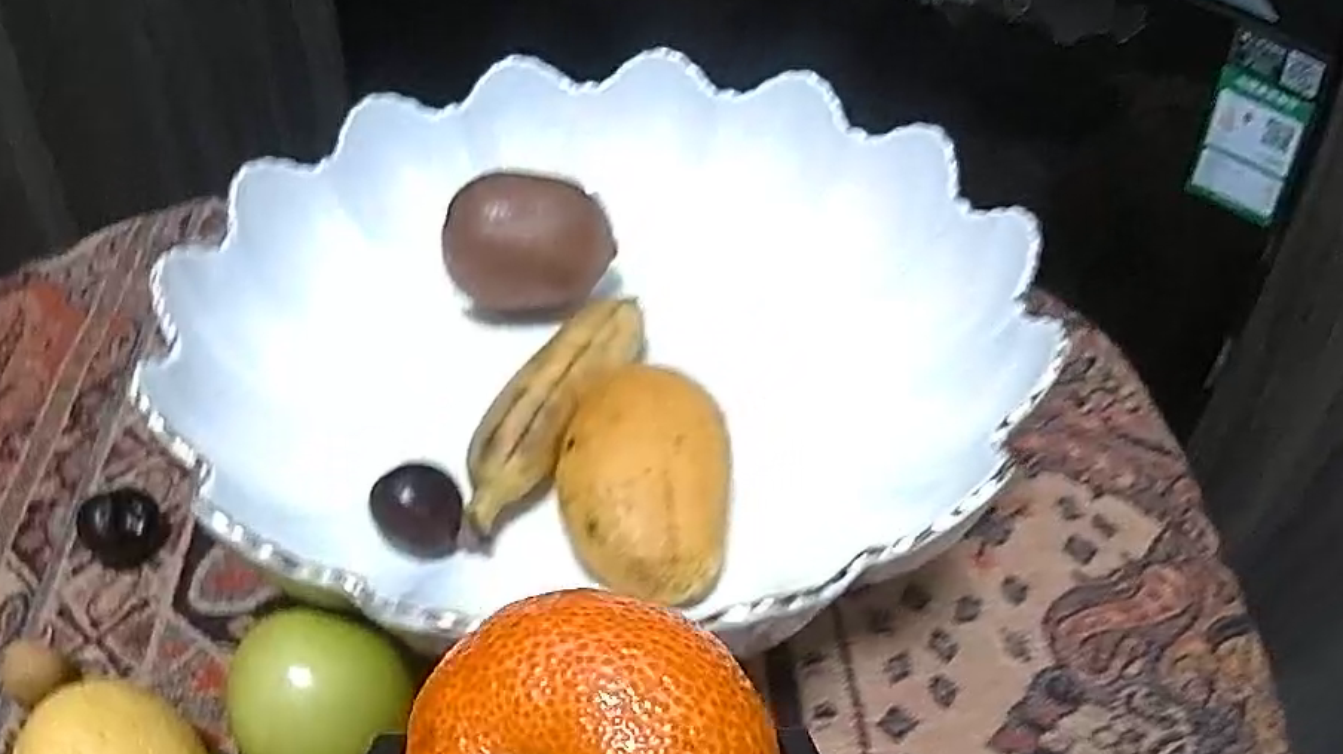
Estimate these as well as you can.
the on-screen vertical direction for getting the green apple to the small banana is up
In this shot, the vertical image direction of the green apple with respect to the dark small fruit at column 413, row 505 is down.
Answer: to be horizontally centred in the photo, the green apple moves right.
